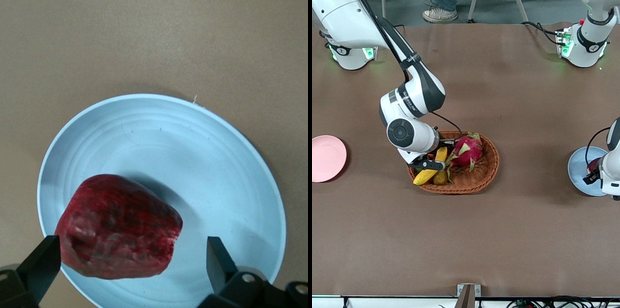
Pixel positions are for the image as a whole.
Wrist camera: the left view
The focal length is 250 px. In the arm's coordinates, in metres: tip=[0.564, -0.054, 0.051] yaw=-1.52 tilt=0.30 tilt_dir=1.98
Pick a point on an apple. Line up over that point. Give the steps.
Apple: at (118, 224)
Going straight down, the gripper lands at: (133, 250)
Offset right in the picture ~ -0.004 m
Offset up in the picture ~ 0.024 m
Picture right, in the arm's axes = (cos(yaw), sin(yaw)) = (cos(-1.52), sin(-1.52)) = (0.051, -0.999)
Picture up, in the arm's axes = (-sin(yaw), cos(yaw)) = (0.999, 0.051)
Move = offset right * picture right + offset up * picture up = -0.004 * (0.051, -0.999) + 0.024 * (0.999, 0.051) = (0.024, 0.005) m
Target = tip + move = (0.564, -0.054) + (0.024, 0.005) = (0.588, -0.049) m
Length of the move = sqrt(0.024**2 + 0.005**2) = 0.025 m
Lined up before moving (within 0.02 m)? 0.025 >= 0.02, so no
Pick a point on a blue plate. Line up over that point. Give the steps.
Blue plate: at (223, 166)
Going straight down, the gripper lands at: (133, 250)
Offset right in the picture ~ 0.056 m
Offset up in the picture ~ 0.049 m
Picture right, in the arm's axes = (cos(yaw), sin(yaw)) = (cos(-1.52), sin(-1.52)) = (0.051, -0.999)
Picture up, in the arm's axes = (-sin(yaw), cos(yaw)) = (0.999, 0.051)
Move = offset right * picture right + offset up * picture up = 0.056 * (0.051, -0.999) + 0.049 * (0.999, 0.051) = (0.052, -0.053) m
Target = tip + move = (0.564, -0.054) + (0.052, -0.053) = (0.616, -0.107) m
Length of the move = sqrt(0.052**2 + (-0.053)**2) = 0.074 m
Lined up before moving (within 0.02 m)? 0.074 >= 0.02, so no
